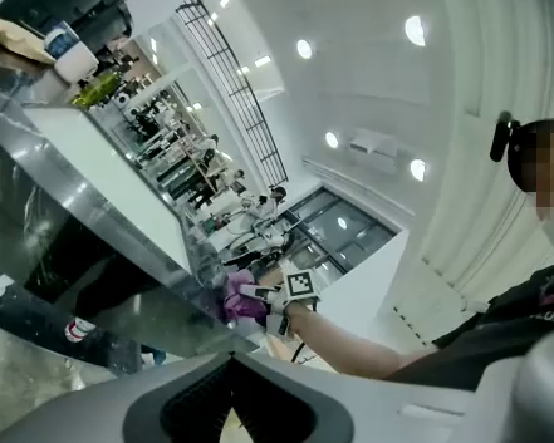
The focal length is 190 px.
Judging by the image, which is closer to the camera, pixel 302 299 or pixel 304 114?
pixel 302 299

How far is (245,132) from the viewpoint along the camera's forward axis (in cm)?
595.1

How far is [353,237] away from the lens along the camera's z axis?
5.49 meters

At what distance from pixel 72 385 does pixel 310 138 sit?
7.72 meters

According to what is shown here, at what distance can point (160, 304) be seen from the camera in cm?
22.1

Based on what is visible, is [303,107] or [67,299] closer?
[67,299]

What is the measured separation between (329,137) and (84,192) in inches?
262.13

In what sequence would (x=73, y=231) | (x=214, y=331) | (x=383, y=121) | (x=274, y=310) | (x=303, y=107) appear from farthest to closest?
1. (x=303, y=107)
2. (x=383, y=121)
3. (x=274, y=310)
4. (x=214, y=331)
5. (x=73, y=231)

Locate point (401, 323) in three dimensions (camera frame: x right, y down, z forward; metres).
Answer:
(2.664, 1.909, 3.398)

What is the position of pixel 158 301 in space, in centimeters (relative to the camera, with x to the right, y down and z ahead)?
(-16.5, 11.2, 21.8)

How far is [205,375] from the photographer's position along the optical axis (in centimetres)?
6.2

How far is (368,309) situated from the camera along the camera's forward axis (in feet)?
12.22

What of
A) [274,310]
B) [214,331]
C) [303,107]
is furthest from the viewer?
[303,107]

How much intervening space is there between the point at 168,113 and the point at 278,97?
353.7 cm

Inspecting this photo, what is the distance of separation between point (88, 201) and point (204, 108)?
20.086 feet

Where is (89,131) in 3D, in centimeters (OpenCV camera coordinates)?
(-39.0, -23.1, 28.7)

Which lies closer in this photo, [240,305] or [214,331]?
[214,331]

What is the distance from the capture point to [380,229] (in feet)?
17.83

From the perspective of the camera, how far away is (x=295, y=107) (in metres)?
6.19

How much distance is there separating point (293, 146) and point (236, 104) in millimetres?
2430

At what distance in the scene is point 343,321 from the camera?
367.5cm

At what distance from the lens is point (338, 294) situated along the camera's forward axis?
4107 millimetres

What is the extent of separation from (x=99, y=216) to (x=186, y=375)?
8.32 inches
